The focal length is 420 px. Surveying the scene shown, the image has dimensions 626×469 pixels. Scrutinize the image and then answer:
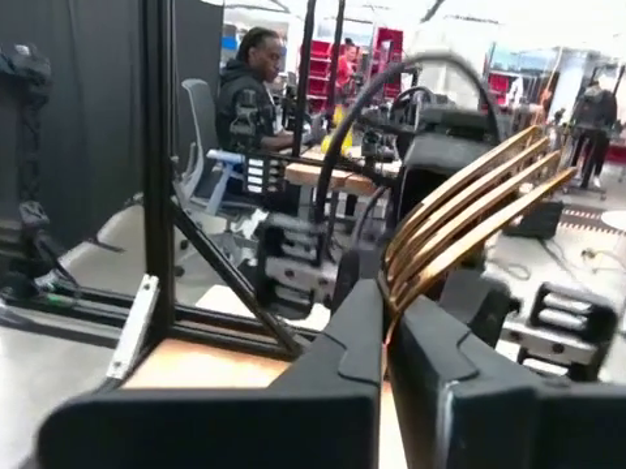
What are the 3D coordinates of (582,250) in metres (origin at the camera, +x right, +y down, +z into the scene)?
(2.500, 0.151, 3.776)

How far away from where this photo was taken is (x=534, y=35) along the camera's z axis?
397.5 centimetres

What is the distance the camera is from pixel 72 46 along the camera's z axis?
2233 millimetres

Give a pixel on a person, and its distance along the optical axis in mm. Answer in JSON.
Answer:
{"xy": [247, 104], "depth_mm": 2491}

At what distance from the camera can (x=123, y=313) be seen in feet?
2.362

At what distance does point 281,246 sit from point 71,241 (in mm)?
2803

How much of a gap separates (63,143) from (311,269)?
2570 mm

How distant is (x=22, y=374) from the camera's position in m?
1.741

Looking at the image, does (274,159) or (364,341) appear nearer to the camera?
(364,341)

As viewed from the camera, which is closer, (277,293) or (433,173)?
(433,173)

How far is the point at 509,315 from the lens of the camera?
0.214m

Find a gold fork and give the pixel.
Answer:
(479, 210)

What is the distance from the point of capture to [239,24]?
11.327ft

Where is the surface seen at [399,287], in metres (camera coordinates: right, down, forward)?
(0.020, 0.012, 0.095)

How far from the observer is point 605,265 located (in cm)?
350.8

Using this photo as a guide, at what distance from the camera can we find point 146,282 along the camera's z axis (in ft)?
2.132

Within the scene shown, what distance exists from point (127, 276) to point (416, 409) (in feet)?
8.839

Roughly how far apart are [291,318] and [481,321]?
0.365 ft

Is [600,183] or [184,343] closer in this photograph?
[184,343]
